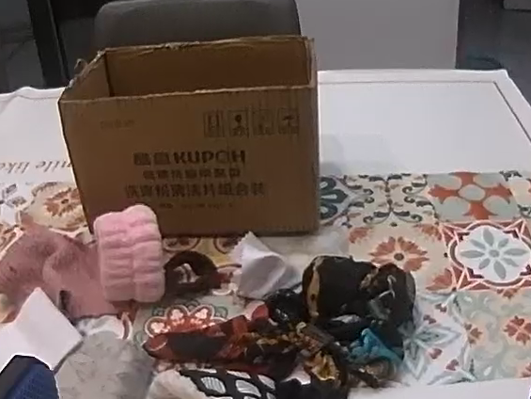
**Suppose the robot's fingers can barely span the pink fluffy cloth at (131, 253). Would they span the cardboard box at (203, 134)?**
no

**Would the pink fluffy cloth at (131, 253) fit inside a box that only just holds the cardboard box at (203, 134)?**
yes

